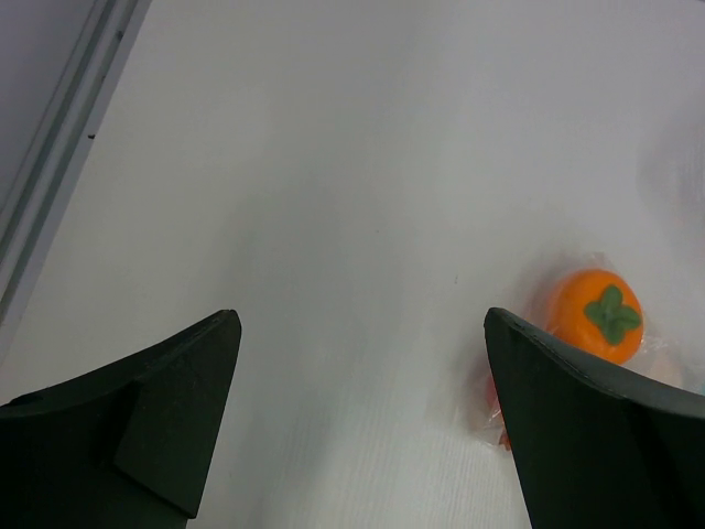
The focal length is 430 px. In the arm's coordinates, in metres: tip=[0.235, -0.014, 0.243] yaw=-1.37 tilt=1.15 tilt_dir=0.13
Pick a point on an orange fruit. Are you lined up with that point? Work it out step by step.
Orange fruit: at (593, 309)
Going straight down, the gripper lands at: (320, 358)
Error right in the picture ≈ 0.219 m
Error up in the picture ≈ 0.038 m
Picture right, in the arm's axes = (cos(yaw), sin(yaw)) = (cos(-1.37), sin(-1.37)) = (0.199, -0.980)
Picture up, in the arm's axes = (-sin(yaw), cos(yaw)) = (0.980, 0.199)
Move = error right * picture right + error up * picture up = 0.219 * (0.199, -0.980) + 0.038 * (0.980, 0.199) = (0.081, -0.207) m
Goal = tip + move = (0.235, -0.014) + (0.081, -0.207) = (0.316, -0.221) m
Distance to move = sqrt(0.081^2 + (-0.207)^2) = 0.222 m
Lined up (within 0.02 m)? 0.222 >= 0.02, so no
